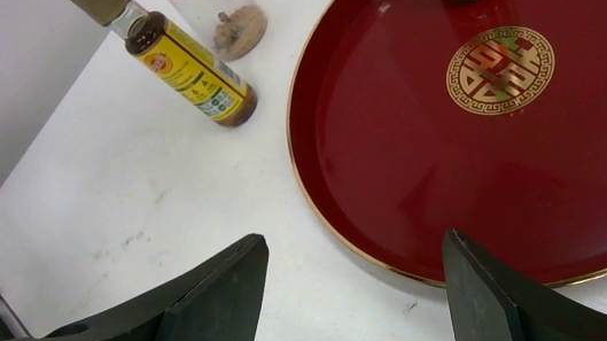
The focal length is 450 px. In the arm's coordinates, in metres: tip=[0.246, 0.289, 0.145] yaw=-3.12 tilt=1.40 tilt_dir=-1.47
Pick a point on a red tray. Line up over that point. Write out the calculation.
Red tray: pixel (582, 167)
Going straight down, the gripper lands at: (459, 317)
Error right in the image ≈ 0.080 m
Error up in the image ≈ 0.072 m
Image right, in the arm's axes = (cos(yaw), sin(yaw)) = (cos(-3.12), sin(-3.12)) = (-1.000, -0.022)
Image up, in the arm's axes = (-sin(yaw), cos(yaw)) = (0.022, -1.000)
Move = error right · image right + error up · image up = 0.080 · (-1.000, -0.022) + 0.072 · (0.022, -1.000) = (-0.078, -0.074) m
Target = tip + move = (0.246, 0.289) + (-0.078, -0.074) = (0.168, 0.215) m
Distance to move = √((-0.078)² + (-0.074)²) = 0.108 m
Already lined up (within 0.02 m)? 0.108 ≥ 0.02, so no
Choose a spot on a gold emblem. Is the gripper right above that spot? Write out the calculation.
Gold emblem: pixel (500, 69)
Going straight down, the gripper lands at: (459, 317)
Error right in the image ≈ 0.047 m
Error up in the image ≈ 0.154 m
Image right, in the arm's axes = (cos(yaw), sin(yaw)) = (cos(-3.12), sin(-3.12)) = (-1.000, -0.022)
Image up, in the arm's axes = (-sin(yaw), cos(yaw)) = (0.022, -1.000)
Move = error right · image right + error up · image up = 0.047 · (-1.000, -0.022) + 0.154 · (0.022, -1.000) = (-0.044, -0.155) m
Target = tip + move = (0.246, 0.289) + (-0.044, -0.155) = (0.202, 0.134) m
Distance to move = √((-0.044)² + (-0.155)²) = 0.161 m
Lined up (within 0.02 m)? 0.161 ≥ 0.02, so no
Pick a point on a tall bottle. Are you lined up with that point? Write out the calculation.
Tall bottle: pixel (156, 41)
Going straight down, the gripper lands at: (459, 317)
Error right in the image ≈ -0.166 m
Error up in the image ≈ 0.186 m
Image right, in the arm's axes = (cos(yaw), sin(yaw)) = (cos(-3.12), sin(-3.12)) = (-1.000, -0.022)
Image up, in the arm's axes = (-sin(yaw), cos(yaw)) = (0.022, -1.000)
Move = error right · image right + error up · image up = -0.166 · (-1.000, -0.022) + 0.186 · (0.022, -1.000) = (0.170, -0.182) m
Target = tip + move = (0.246, 0.289) + (0.170, -0.182) = (0.416, 0.107) m
Distance to move = √(0.170² + (-0.182)²) = 0.249 m
Lined up (within 0.02 m)? 0.249 ≥ 0.02, so no
